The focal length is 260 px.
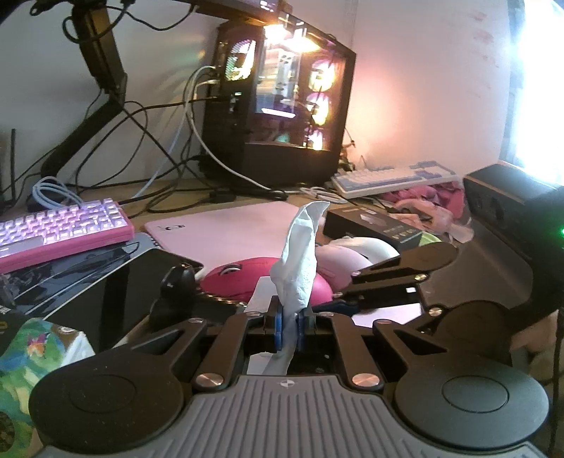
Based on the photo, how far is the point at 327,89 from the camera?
2.232ft

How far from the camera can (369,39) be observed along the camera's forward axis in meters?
0.790

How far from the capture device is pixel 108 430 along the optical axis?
0.114ft

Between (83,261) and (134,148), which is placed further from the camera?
(134,148)

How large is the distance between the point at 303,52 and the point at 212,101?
0.916 ft

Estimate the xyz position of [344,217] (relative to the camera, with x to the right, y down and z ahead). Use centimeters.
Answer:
(7.9, -3.4, 36.8)

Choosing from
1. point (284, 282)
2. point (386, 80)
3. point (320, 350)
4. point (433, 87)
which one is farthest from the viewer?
point (386, 80)

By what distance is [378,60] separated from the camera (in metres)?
0.798

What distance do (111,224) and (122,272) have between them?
0.093 meters

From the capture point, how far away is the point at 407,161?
0.826m

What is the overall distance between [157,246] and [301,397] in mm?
284

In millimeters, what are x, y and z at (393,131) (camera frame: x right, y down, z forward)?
(374, -397, 835)

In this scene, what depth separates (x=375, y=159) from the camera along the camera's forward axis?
2.951 feet

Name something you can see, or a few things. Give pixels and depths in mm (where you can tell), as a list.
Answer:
- tissue pack [32, 356]
- pink keyboard [60, 229]
- tablet [116, 278]: 199 mm
- crumpled white tissue [300, 257]: 129 mm
- PC tower [282, 106]: 574 mm

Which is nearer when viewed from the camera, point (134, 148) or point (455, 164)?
point (134, 148)

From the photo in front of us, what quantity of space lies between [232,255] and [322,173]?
0.489 metres

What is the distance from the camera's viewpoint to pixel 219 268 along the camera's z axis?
0.733 feet

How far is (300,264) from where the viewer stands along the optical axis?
0.127m
